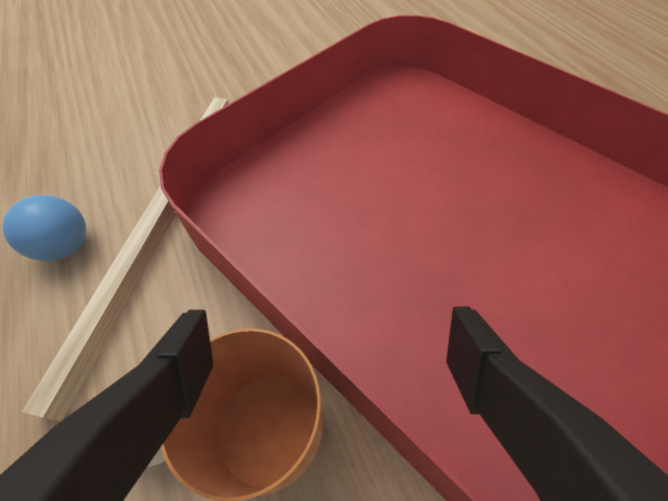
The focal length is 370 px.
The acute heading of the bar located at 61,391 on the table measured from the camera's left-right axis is 78 deg.
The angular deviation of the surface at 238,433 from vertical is 90 deg.
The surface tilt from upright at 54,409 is 1 deg.
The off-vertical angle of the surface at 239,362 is 2 deg.
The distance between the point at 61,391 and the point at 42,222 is 10 cm.
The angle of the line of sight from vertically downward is 32 deg.
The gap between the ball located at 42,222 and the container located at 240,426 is 14 cm.
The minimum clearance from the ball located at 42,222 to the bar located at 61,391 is 3 cm.
